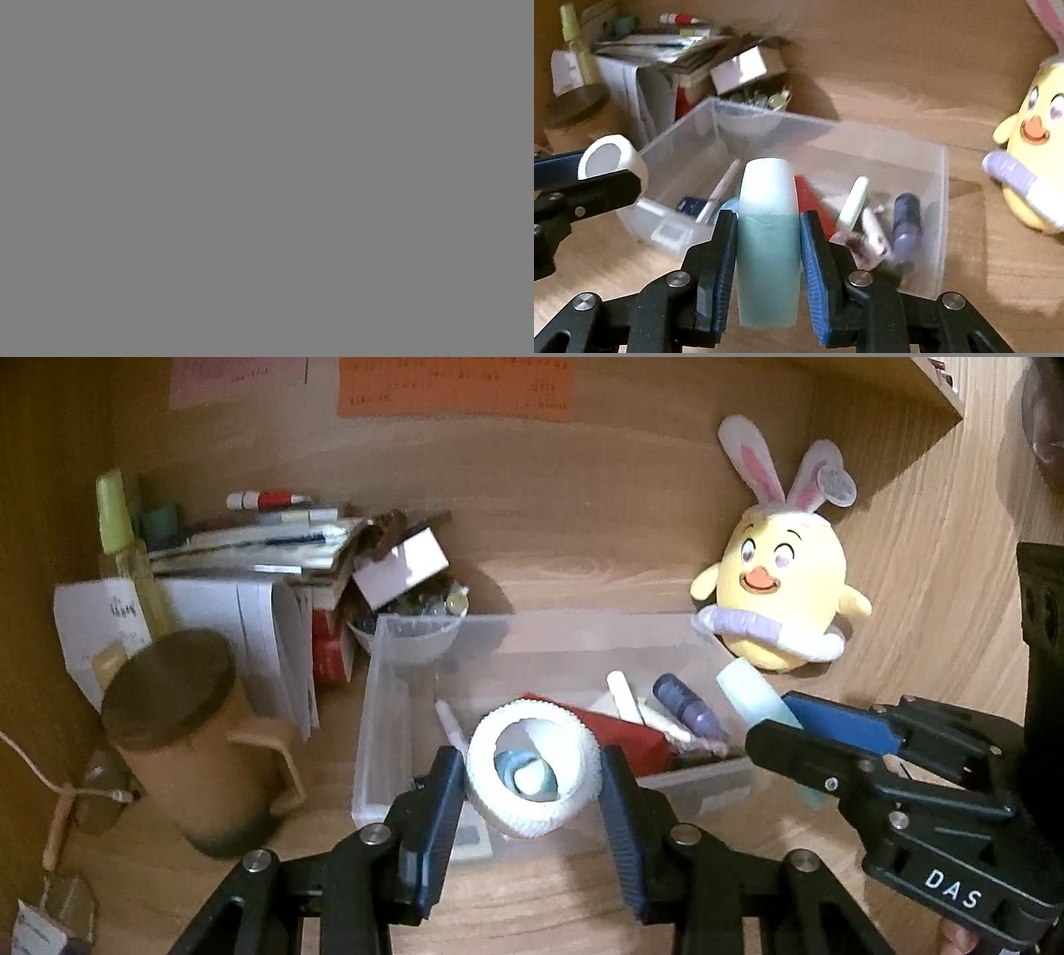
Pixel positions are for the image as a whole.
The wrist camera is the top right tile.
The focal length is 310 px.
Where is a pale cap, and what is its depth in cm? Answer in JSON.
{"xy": [769, 189], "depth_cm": 12.4}
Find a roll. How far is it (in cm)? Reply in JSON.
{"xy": [613, 160], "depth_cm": 16.5}
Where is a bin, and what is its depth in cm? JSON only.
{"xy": [941, 212], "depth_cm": 18.8}
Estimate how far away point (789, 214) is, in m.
0.12
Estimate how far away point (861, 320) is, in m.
0.07
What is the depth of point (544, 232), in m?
0.09
